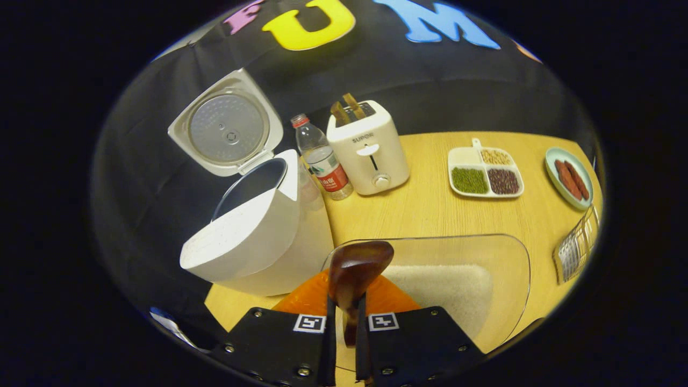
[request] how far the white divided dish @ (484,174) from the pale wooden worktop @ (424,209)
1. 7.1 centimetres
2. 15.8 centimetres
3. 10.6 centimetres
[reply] 2. 15.8 centimetres
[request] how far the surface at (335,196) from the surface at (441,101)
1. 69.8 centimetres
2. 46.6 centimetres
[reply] 2. 46.6 centimetres
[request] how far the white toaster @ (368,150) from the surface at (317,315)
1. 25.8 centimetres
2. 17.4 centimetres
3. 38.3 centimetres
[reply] 1. 25.8 centimetres
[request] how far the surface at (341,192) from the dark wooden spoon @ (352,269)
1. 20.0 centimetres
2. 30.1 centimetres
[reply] 2. 30.1 centimetres
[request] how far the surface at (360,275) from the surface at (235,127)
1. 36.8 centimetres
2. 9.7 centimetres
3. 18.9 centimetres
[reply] 1. 36.8 centimetres
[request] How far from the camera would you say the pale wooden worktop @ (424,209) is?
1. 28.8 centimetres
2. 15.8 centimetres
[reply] 1. 28.8 centimetres
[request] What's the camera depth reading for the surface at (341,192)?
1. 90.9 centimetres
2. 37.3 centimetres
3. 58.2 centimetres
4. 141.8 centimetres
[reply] 2. 37.3 centimetres
